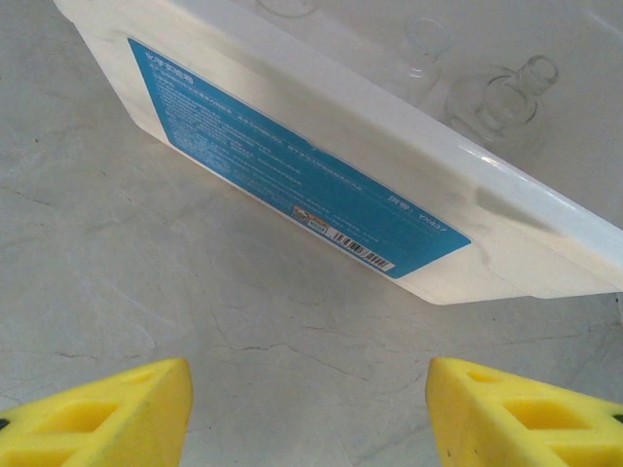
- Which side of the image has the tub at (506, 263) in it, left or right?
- Right.
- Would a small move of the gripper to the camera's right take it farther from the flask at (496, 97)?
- No.
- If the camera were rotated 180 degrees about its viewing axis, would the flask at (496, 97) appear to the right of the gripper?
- No.
